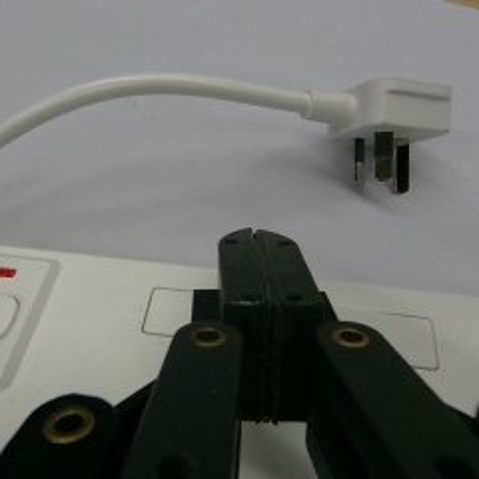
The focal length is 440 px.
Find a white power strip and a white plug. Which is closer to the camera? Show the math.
White power strip: pixel (50, 324), depth ≈ 11.4 cm
White plug: pixel (404, 106), depth ≈ 14.7 cm
Comparison: 11.4 < 14.7
Closer: white power strip
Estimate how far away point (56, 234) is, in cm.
16.4
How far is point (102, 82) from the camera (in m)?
0.137
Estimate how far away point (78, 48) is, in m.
0.242
